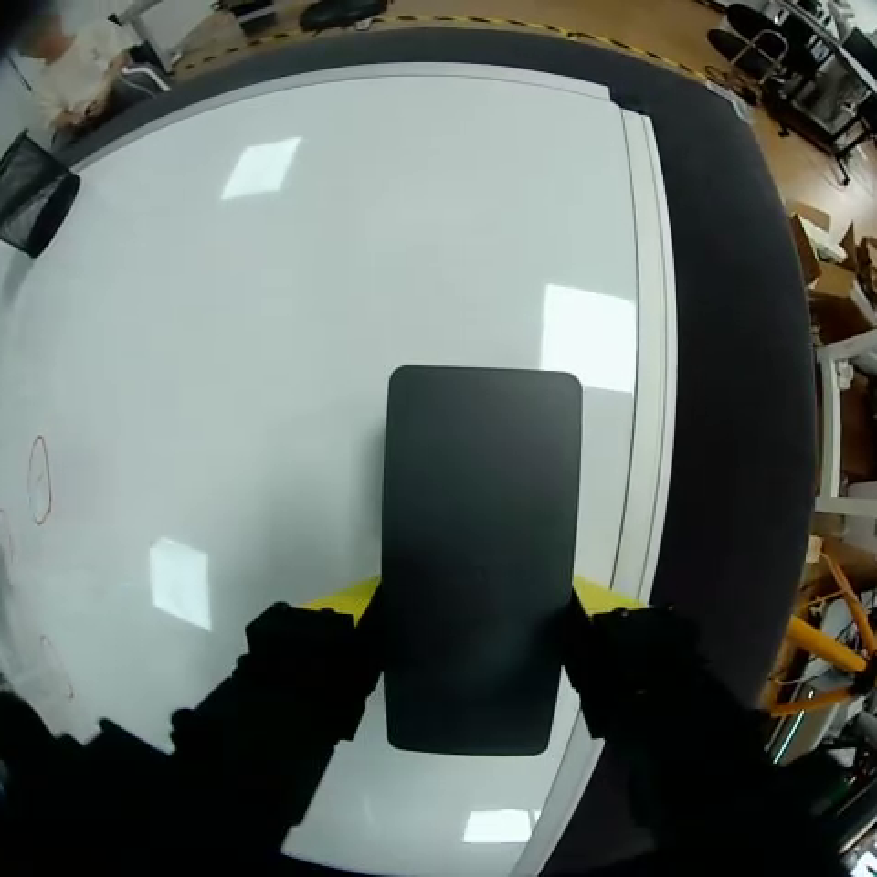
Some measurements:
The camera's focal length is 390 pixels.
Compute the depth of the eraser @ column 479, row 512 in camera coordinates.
It's about 88 mm away.
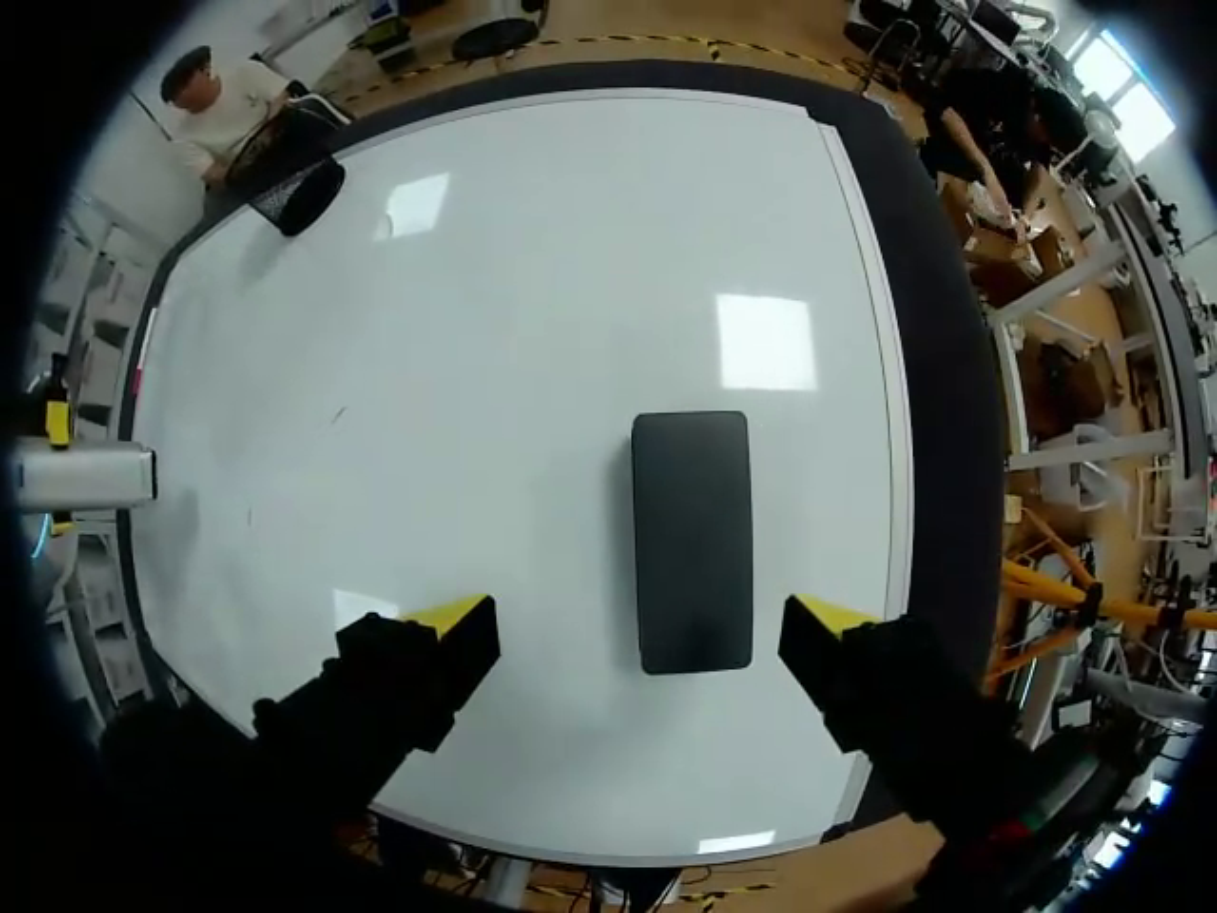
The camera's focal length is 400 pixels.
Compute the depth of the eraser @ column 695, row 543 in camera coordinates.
It's about 153 mm away.
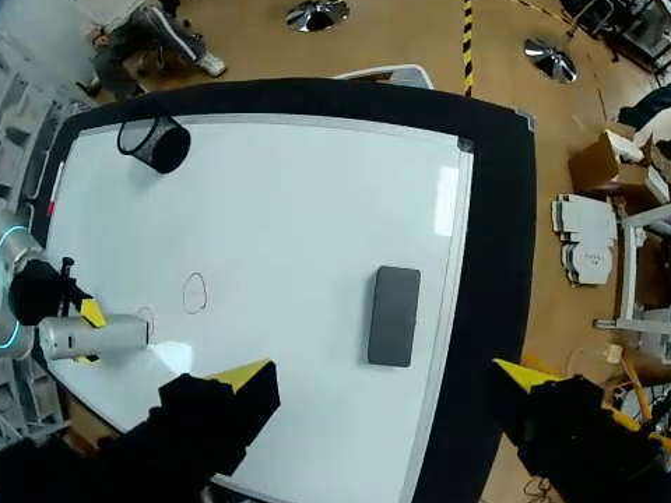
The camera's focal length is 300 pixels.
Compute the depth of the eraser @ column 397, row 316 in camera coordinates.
It's about 315 mm away.
